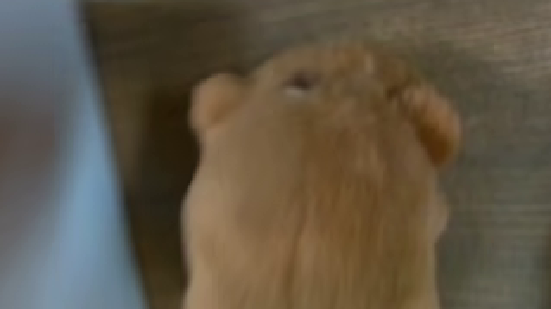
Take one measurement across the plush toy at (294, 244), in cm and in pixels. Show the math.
Physical span ≈ 6.1 cm
Endpoints: (183, 237), (435, 255)
Span in the image = sqrt((435 - 183)^2 + (255 - 237)^2) = 253 px
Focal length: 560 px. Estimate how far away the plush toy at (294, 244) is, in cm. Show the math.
Depth = focal length * physical span / span in the image = 560 * 6.1 / 253 = 13.5 cm
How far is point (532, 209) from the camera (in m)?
0.188
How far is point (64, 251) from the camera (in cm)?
17.8
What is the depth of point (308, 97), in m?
0.133
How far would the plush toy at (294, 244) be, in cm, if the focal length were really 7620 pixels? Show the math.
Depth = focal length * physical span / span in the image = 7620 * 6.1 / 253 = 183.7 cm
